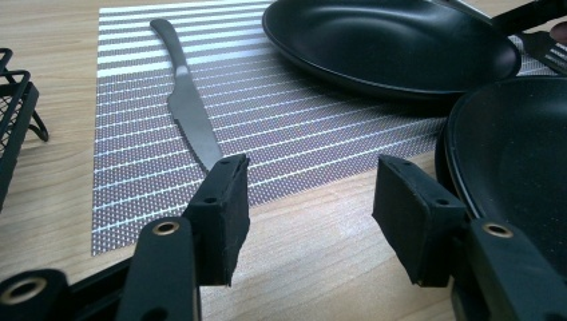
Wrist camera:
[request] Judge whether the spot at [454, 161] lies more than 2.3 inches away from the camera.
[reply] yep
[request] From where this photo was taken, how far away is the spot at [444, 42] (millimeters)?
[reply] 282 millimeters
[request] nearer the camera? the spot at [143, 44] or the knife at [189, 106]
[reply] the knife at [189, 106]
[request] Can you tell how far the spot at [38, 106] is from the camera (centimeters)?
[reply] 18.6 centimeters
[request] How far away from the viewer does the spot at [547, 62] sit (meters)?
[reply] 0.279 meters
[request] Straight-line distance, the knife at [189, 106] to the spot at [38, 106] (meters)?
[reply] 0.096 meters
